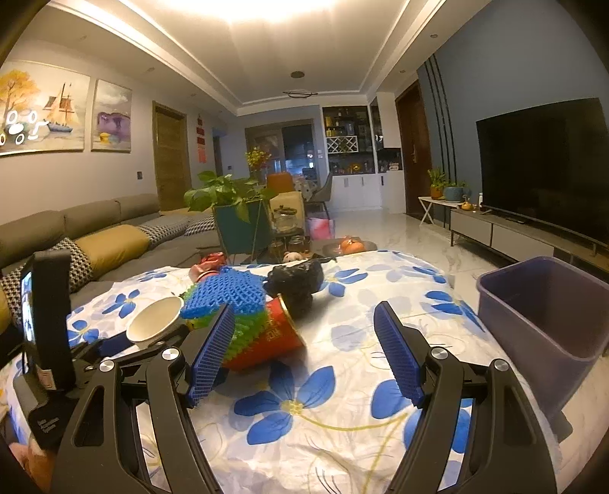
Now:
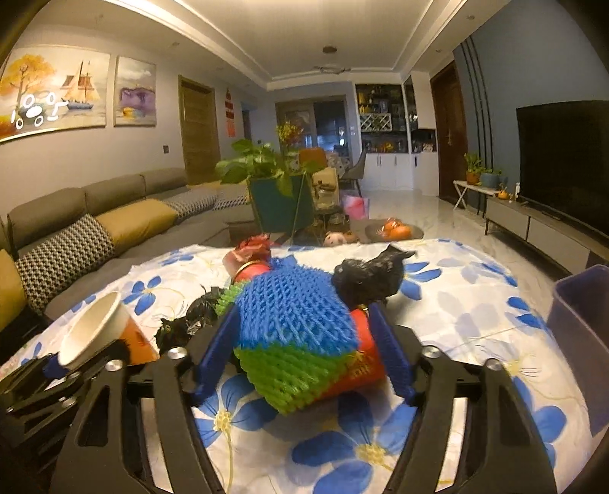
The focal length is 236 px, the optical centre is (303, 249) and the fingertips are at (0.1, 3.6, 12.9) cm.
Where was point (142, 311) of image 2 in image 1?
[125, 315]
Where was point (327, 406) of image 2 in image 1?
[261, 372]
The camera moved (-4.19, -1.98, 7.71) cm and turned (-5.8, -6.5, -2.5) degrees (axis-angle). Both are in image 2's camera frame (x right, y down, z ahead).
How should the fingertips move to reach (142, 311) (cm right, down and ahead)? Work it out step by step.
Match in image 1: (125, 315)
Lens distortion: too large to triangulate
Depth ≈ 26.3 cm
Right of the camera ≈ -22.5 cm
Down from the camera ≈ 8.6 cm
From the fingertips = (right, down, depth) - fingertips = (-22.5, 8.6, 26.3) - (0.1, 3.6, 12.9) = (-22.6, 5.0, 13.4) cm
Between the fingers? no
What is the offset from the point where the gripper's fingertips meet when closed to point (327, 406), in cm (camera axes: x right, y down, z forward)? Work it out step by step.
Match in image 1: (261, 372)
Lens distortion: too large to triangulate
Depth ≈ 15.4 cm
Right of the camera ≈ 1.9 cm
Down from the camera ≈ 12.3 cm
From the fingertips = (right, down, depth) - fingertips = (1.9, 12.3, 15.4) - (0.1, 3.6, 12.9) = (1.8, 8.7, 2.5) cm
Between the fingers? no
